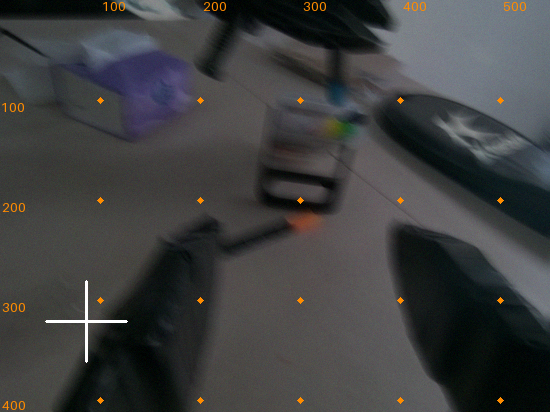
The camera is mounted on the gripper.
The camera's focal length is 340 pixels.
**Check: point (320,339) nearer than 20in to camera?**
Yes.

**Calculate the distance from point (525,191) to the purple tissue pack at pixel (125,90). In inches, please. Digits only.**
16.2

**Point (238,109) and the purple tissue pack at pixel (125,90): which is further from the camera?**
point (238,109)

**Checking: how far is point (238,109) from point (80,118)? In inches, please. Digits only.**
6.9

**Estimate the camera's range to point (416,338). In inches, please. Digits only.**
3.2

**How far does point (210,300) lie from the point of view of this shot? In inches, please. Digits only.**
3.4

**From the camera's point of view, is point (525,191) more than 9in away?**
Yes.

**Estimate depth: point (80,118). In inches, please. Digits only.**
13.5

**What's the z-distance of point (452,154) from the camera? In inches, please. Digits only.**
15.2

